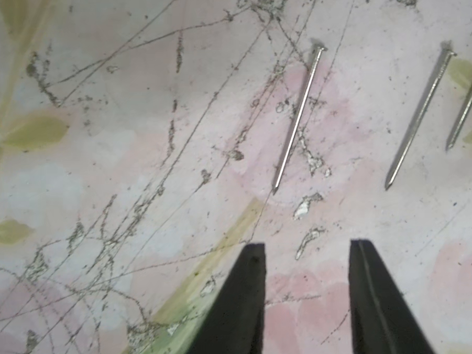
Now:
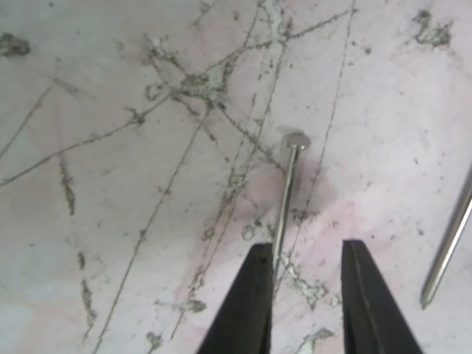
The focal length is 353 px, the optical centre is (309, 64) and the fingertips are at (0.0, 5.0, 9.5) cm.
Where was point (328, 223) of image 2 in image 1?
[330, 111]
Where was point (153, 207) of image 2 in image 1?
[225, 77]
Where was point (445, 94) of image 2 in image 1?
[411, 36]
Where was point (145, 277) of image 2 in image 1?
[210, 126]
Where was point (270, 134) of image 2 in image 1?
[303, 42]
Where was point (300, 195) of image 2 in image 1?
[316, 88]
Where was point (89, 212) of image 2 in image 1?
[188, 73]
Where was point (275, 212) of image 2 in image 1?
[298, 96]
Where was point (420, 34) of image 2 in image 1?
out of view
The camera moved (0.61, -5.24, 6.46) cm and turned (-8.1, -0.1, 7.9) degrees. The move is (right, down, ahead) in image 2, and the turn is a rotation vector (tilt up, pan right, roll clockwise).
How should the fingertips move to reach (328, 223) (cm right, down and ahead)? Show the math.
In image 1: (330, 111)
Lens distortion: small
With the camera's turn undone = (330, 111) rotated by (8.1, 0.1, -7.9) degrees = (333, 58)
Shift in y = 58 − 223 = -165 px
Pixels from centre = 58 − 64 = -6 px
Depth = (focal length × move down − pixels from centre × move ahead) ÷ shift = (353 × (-5.24) − (-6) × 6.46) ÷ (-165) = (-1849.72 − (-38.76)) ÷ (-165) = -1810.96 ÷ (-165) = 11.0 cm
Right of the camera ≈ 0.6 cm
Down from the camera ≈ 4.7 cm
Offset = (right, down, depth) − fingertips = (0.6, 4.7, 11.0) − (0.0, 5.0, 9.5) = (0.6, -0.3, 1.5) cm
Would the fingertips close on that exact spot? maybe
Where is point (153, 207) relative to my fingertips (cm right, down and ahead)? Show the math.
In image 1: (225, 77)
Lens distortion: small
With the camera's turn undone = (225, 77) rotated by (8.1, 0.1, -7.9) degrees = (225, 39)
Shift in y = 39 − 207 = -168 px
Pixels from centre = 39 − 64 = -25 px
Depth = (focal length × move down − pixels from centre × move ahead) ÷ shift = (353 × (-5.24) − (-25) × 6.46) ÷ (-168) = (-1849.72 − (-161.5)) ÷ (-168) = -1688.22 ÷ (-168) = 10.0 cm
Right of the camera ≈ -4.5 cm
Down from the camera ≈ 3.9 cm
Offset = (right, down, depth) − fingertips = (-4.5, 3.9, 10.0) − (0.0, 5.0, 9.5) = (-4.5, -1.1, 0.5) cm
Would the fingertips close on that exact spot? maybe
